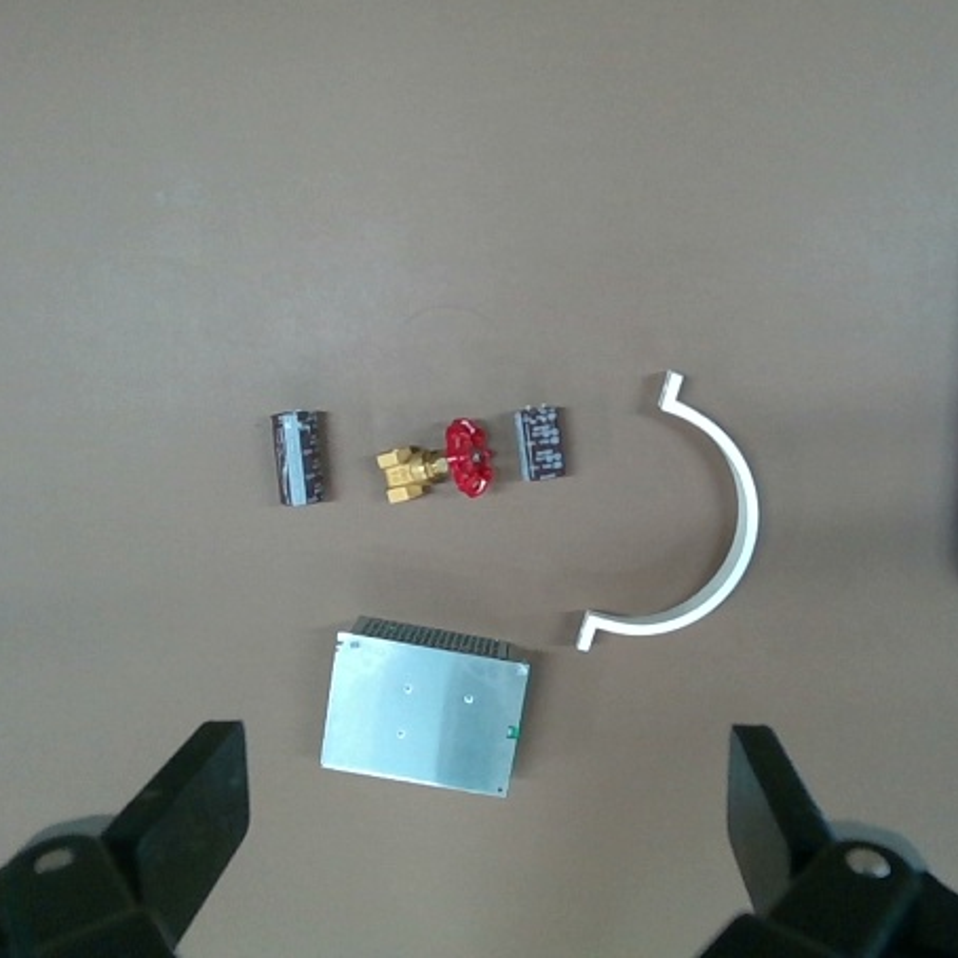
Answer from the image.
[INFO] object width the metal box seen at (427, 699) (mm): 130
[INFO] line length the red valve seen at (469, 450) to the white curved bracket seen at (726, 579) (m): 0.193
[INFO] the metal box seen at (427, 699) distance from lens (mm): 547
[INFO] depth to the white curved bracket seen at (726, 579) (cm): 55.1
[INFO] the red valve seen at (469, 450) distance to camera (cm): 52.5
